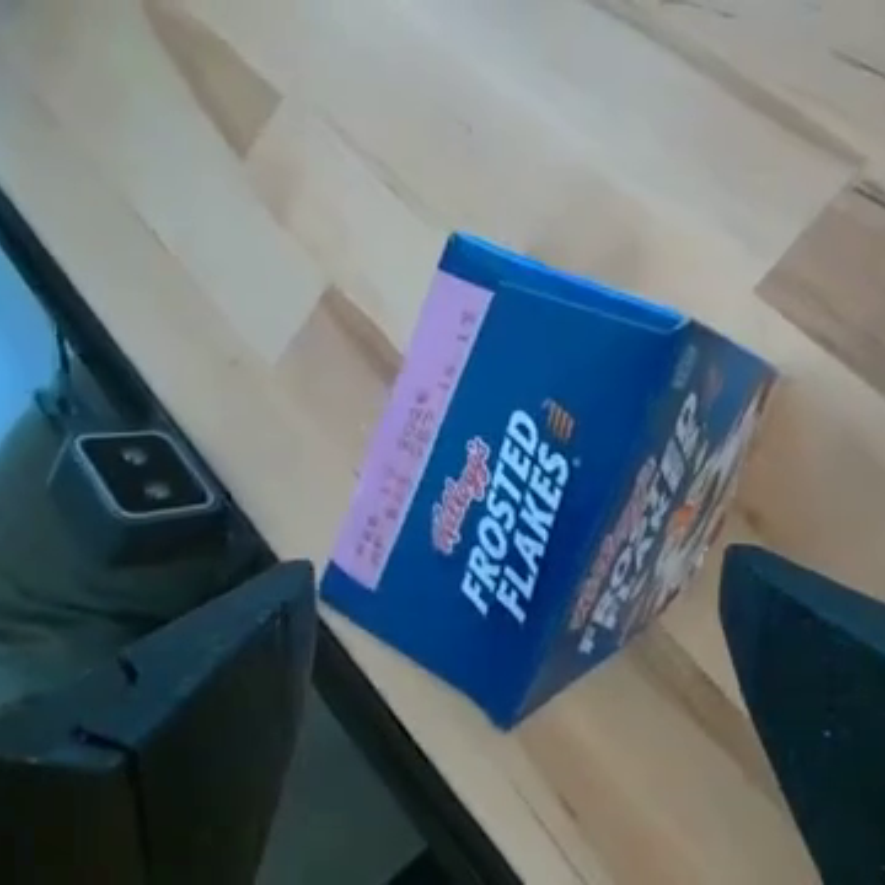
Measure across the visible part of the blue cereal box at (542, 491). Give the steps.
Real size: about 6.6 cm
Opposite edges: (466, 691), (617, 294)
Size in the image = sqrt((617 - 466)^2 + (691 - 294)^2) = 425 px
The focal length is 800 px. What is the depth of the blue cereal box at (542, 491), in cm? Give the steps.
Depth = focal length * real size / size in the image = 800 * 6.6 / 425 = 12.4 cm
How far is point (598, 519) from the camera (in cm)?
11.9
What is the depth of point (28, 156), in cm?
39.4
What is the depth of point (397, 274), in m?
0.281
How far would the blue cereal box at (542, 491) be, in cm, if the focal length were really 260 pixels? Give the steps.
Depth = focal length * real size / size in the image = 260 * 6.6 / 425 = 4.0 cm
